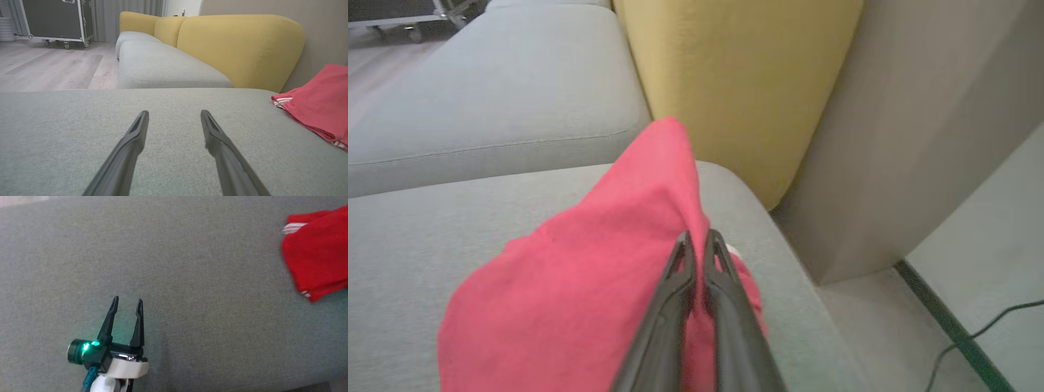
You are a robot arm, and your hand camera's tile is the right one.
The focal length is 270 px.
Operator: What distance separates the backrest at (741, 81) from the point at (950, 79), in cm? Roughly is fine. Reply in plain English.
Robot: The real-world distance between the backrest at (741, 81) and the point at (950, 79) is approximately 26 cm.
Operator: The point at (704, 47) from the point at (403, 150), distance, in cm? Roughly is fine. Reply in plain English.
Robot: In the real scene, the point at (704, 47) and the point at (403, 150) are separated by 50 cm, point to point.
Operator: Quick one: the point at (771, 93) or the point at (941, 102), which is farther out from the camera? Reply in plain English.
Robot: Between the point at (771, 93) and the point at (941, 102), the one that lies farther from the camera is the point at (771, 93).
Operator: Can you estimate how far the point at (771, 93) is from the point at (941, 102), in cm? Roughly is fine. Reply in plain English.
Robot: In the real scene, the point at (941, 102) and the point at (771, 93) are separated by 22 cm, point to point.
